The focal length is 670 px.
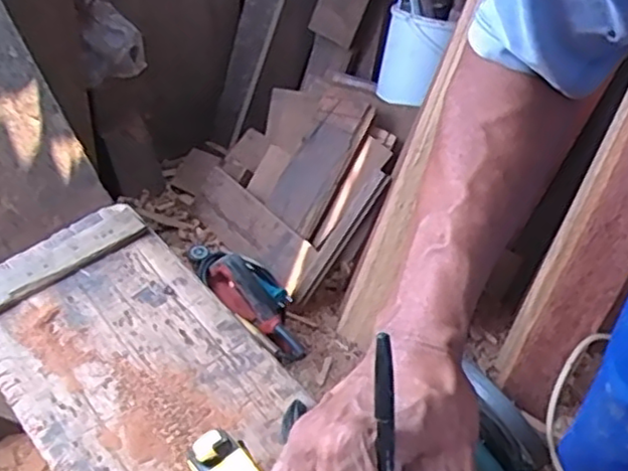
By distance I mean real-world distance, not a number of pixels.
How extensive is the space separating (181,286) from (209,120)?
1.124 meters

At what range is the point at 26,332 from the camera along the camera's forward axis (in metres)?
0.575

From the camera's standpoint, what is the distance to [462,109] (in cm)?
40.9

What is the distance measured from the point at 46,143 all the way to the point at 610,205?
2.990 feet

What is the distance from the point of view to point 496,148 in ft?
1.295

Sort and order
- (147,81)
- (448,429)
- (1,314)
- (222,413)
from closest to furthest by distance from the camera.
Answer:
(448,429) → (222,413) → (1,314) → (147,81)

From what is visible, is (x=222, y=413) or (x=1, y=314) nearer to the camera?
(x=222, y=413)

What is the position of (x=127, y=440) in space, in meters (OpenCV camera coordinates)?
(-0.142, 0.156, 0.509)

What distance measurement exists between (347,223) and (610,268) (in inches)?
17.42

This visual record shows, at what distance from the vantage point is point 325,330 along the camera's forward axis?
1.221 metres

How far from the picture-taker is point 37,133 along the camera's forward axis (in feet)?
3.729

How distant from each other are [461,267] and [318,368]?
820 millimetres

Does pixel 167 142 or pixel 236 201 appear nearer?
pixel 236 201

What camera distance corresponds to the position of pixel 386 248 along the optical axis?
3.679 ft

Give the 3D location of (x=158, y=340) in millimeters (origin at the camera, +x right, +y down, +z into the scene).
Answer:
(-133, 90, 572)

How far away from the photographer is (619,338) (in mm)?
619

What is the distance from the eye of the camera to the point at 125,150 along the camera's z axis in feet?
4.996

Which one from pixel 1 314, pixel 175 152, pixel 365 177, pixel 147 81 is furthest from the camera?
pixel 175 152

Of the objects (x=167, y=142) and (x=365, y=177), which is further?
(x=167, y=142)

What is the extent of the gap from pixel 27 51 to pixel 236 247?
20.77 inches

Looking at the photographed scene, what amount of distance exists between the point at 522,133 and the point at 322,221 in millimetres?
906

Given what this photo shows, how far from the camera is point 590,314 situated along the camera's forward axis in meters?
1.053

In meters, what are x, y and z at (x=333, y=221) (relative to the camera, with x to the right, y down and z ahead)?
(0.038, -0.026, 1.294)
